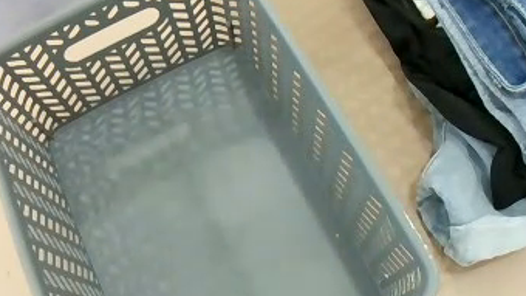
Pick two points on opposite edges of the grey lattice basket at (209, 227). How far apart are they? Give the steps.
Real size ~ 22.1 cm
Opposite edges: (32, 286), (335, 108)
Size in pixels = sqrt((335 - 32)**2 + (286 - 108)**2) = 351 px
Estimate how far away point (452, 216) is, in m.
0.40
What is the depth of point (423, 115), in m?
0.48
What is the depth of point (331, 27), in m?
0.52
